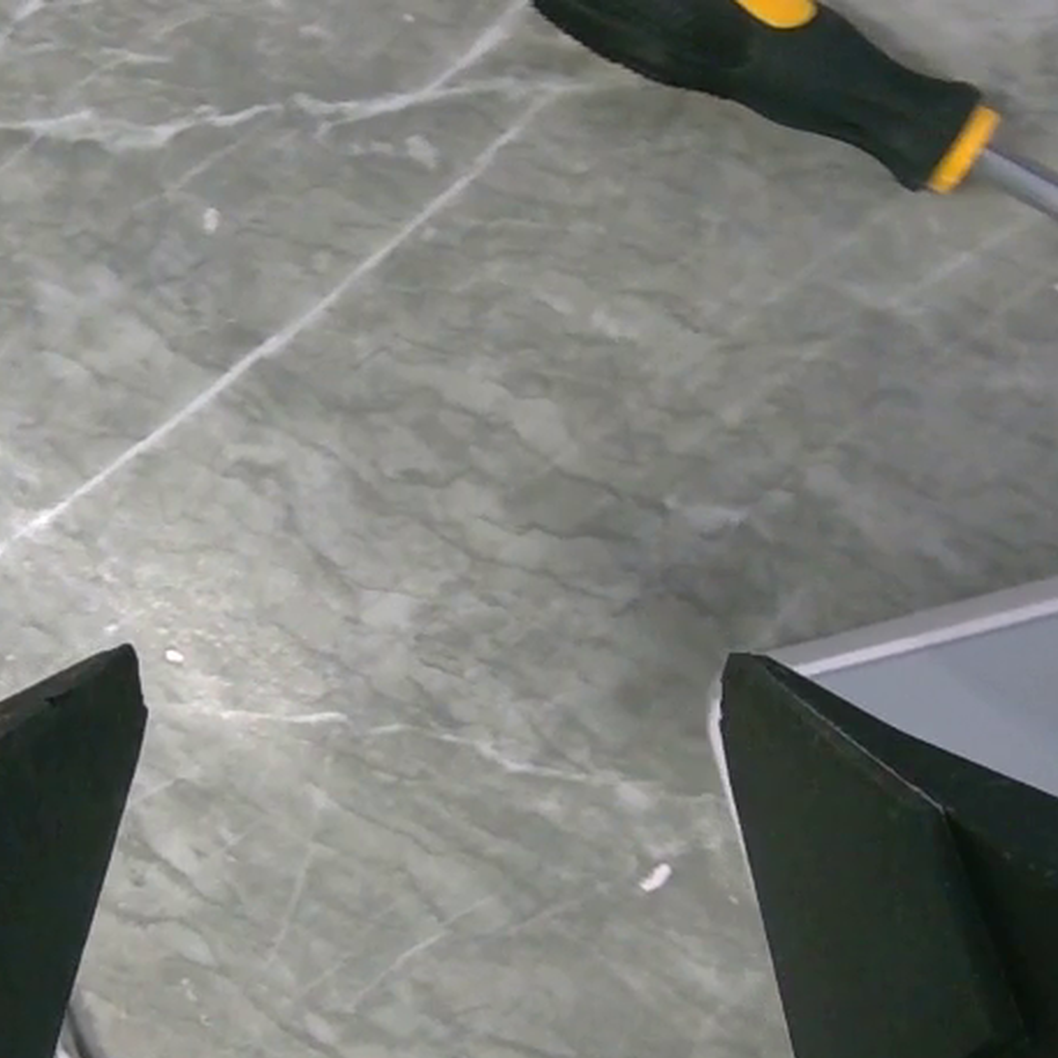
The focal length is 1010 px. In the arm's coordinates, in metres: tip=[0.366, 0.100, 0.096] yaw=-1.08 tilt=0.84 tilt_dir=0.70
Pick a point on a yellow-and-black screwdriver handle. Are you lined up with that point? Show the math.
Yellow-and-black screwdriver handle: pixel (774, 56)
Where the gripper would land, going straight down: (533, 612)
Error right in the picture: about 0.051 m
Error up in the picture: about 0.110 m
Picture right, in the arm's axes = (cos(yaw), sin(yaw)) = (cos(-1.08), sin(-1.08)) = (0.471, -0.882)
Picture up, in the arm's axes = (-sin(yaw), cos(yaw)) = (0.882, 0.471)
Move = error right * picture right + error up * picture up = 0.051 * (0.471, -0.882) + 0.110 * (0.882, 0.471) = (0.121, 0.007) m
New position = tip + move = (0.366, 0.100) + (0.121, 0.007) = (0.487, 0.107) m
Distance to move = sqrt(0.121^2 + 0.007^2) = 0.121 m
Lined up (within 0.02 m)? 0.121 >= 0.02, so no
